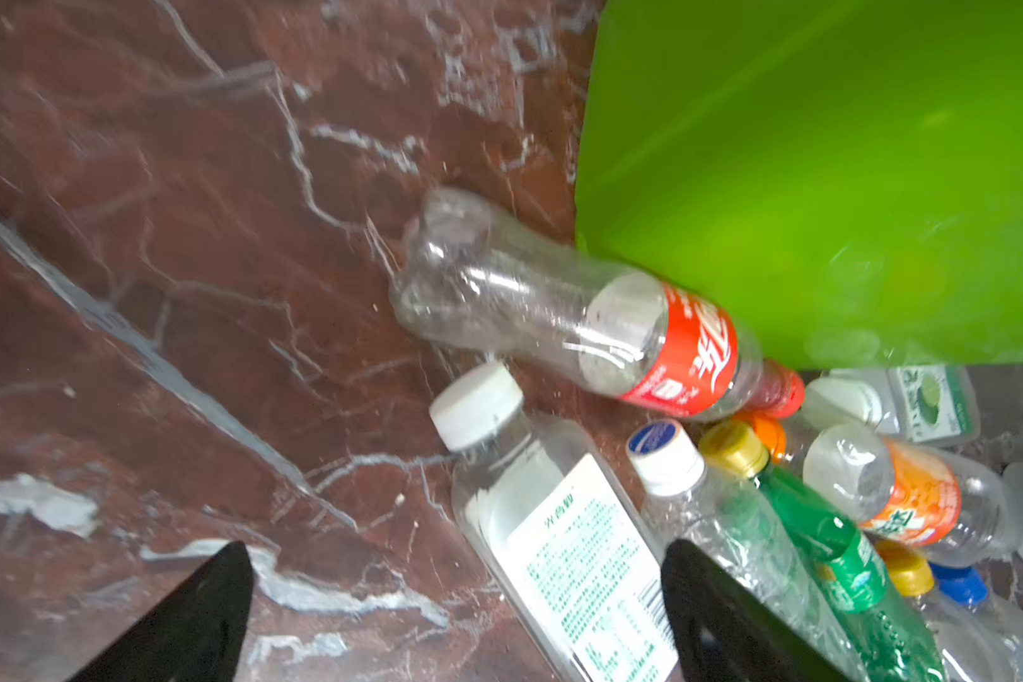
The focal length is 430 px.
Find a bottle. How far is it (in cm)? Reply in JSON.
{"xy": [491, 288], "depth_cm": 17.1}
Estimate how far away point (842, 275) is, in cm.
19.5
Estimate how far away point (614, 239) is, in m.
0.23
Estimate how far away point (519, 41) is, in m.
0.27
